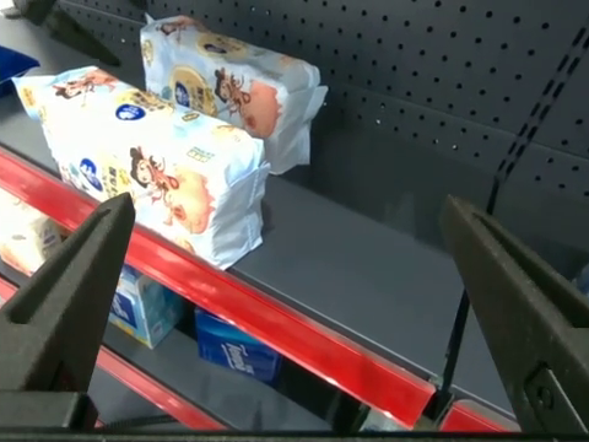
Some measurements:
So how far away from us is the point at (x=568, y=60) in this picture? Seen from the camera, the point at (x=568, y=60) lies at a depth of 40.7 cm.
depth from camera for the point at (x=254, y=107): The camera depth at the point at (x=254, y=107) is 40.0 cm.
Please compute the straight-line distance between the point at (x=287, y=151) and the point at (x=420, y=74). As the crow flies, the point at (x=287, y=151) to the point at (x=420, y=74) is 18.0 cm.
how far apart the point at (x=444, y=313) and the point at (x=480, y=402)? In the real scene, the point at (x=444, y=313) and the point at (x=480, y=402) are separated by 7.2 cm, point to point.
